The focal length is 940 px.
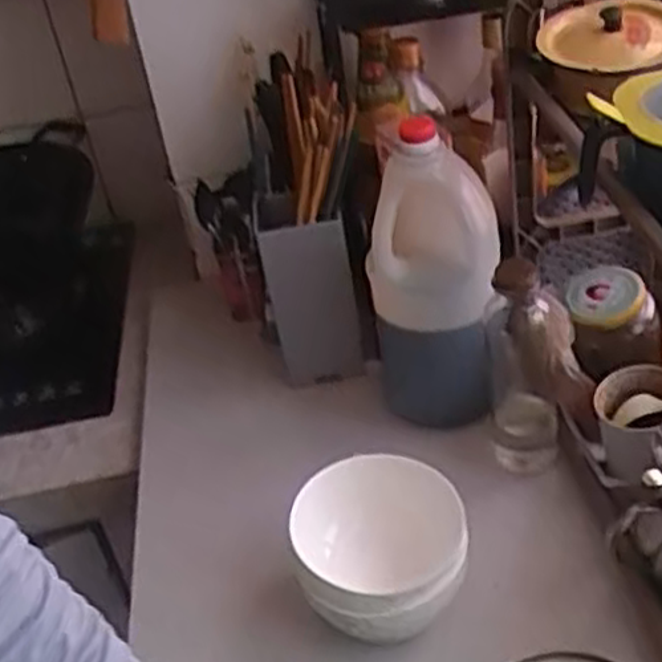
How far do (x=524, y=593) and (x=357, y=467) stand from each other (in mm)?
170

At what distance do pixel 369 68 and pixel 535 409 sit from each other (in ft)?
1.274

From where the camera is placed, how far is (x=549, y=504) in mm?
808

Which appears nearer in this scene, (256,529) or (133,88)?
(256,529)

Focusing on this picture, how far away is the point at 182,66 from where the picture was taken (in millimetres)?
1062

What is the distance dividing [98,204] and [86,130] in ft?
0.470

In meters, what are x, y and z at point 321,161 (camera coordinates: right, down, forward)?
(-0.008, -0.150, 0.825)

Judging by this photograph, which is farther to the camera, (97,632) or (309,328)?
(309,328)

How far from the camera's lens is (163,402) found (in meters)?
1.037

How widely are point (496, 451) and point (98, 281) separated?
0.638 metres

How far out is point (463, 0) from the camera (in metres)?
0.906

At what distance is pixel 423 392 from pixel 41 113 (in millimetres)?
659

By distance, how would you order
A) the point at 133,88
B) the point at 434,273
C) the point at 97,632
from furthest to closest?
the point at 133,88 → the point at 434,273 → the point at 97,632

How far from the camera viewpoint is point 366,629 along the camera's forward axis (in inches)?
27.34

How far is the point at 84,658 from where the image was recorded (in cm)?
36.5

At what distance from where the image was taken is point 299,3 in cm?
94.3

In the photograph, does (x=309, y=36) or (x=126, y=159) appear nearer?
(x=309, y=36)

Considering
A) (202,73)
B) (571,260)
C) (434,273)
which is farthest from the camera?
(202,73)

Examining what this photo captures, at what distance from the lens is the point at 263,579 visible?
80.6cm

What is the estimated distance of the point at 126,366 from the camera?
108.9 centimetres

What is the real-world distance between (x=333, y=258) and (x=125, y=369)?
31.9 centimetres

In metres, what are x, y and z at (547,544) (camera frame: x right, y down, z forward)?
(0.180, 0.178, 0.787)

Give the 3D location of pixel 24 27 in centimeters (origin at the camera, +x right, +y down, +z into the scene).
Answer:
(-39.1, -38.9, 121.3)
